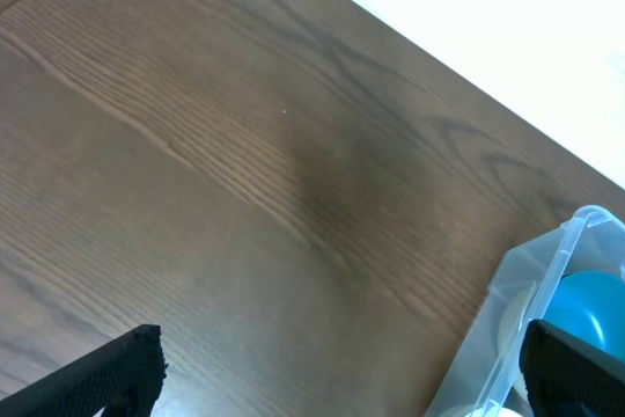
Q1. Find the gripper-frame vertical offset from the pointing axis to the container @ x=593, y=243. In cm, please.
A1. 14.1 down

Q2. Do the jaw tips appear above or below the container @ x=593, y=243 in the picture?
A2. below

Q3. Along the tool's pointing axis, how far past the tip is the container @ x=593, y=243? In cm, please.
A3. 27.8

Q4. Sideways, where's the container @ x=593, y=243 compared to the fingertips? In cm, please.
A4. 28.3 right

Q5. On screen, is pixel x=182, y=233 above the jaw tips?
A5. yes

